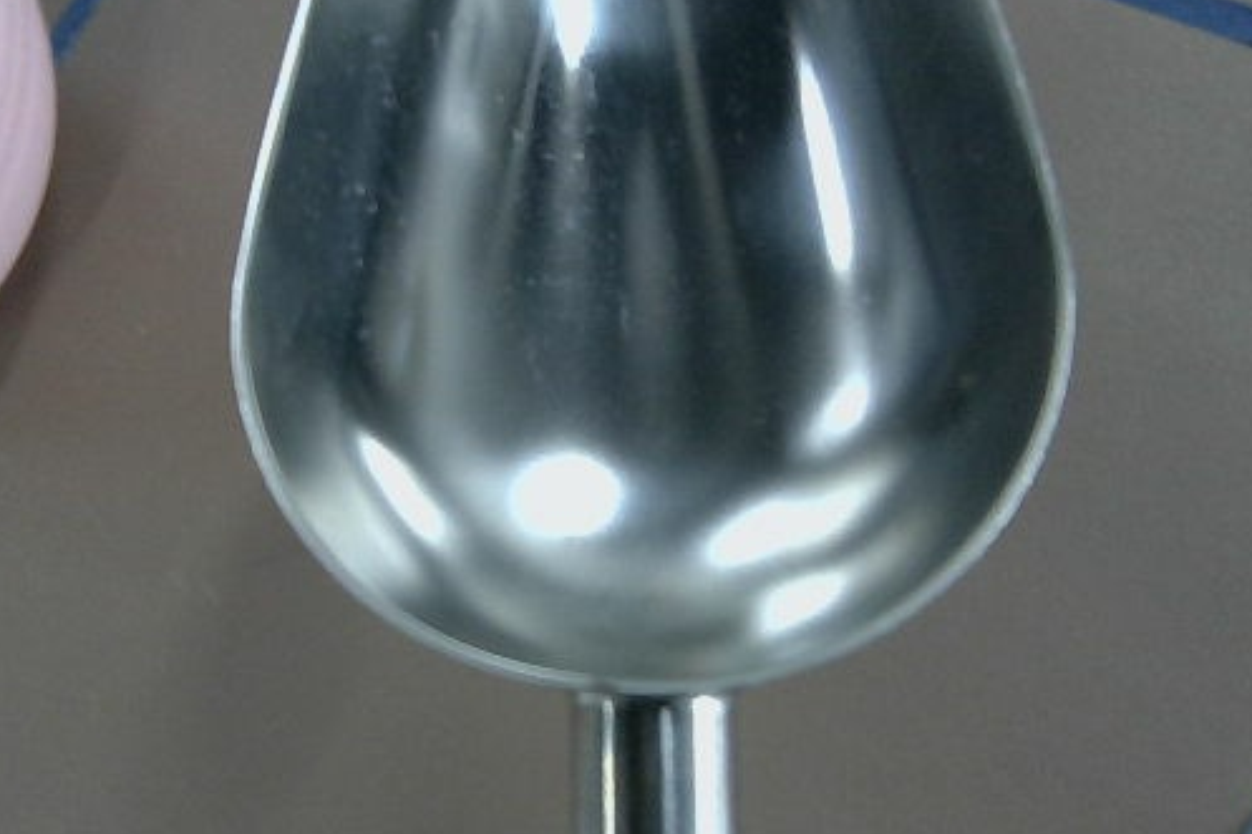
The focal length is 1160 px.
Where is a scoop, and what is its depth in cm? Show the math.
Pixel: (653, 293)
Opposite edges: (248, 430), (1049, 430)
Size in pixels = 1049 - 248 = 801 px
Real size ≈ 7.8 cm
Distance = focal length · real size / size in pixels = 1160 · 7.8 / 801 = 11.3 cm
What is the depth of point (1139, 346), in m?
0.293
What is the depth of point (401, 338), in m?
0.125
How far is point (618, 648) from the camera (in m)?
0.107
